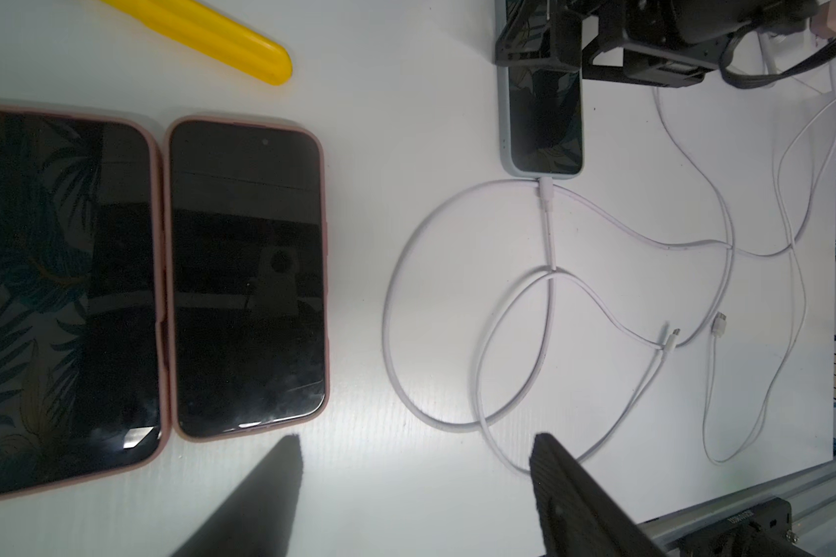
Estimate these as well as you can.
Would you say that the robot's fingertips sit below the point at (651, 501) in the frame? no
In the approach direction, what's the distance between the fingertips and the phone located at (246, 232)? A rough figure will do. 10 centimeters
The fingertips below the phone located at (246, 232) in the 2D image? yes
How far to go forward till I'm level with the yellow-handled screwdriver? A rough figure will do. 12 centimeters
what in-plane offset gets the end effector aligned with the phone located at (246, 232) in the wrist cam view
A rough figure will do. left 9 centimeters, then up 2 centimeters
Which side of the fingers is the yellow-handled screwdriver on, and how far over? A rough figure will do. left 11 centimeters
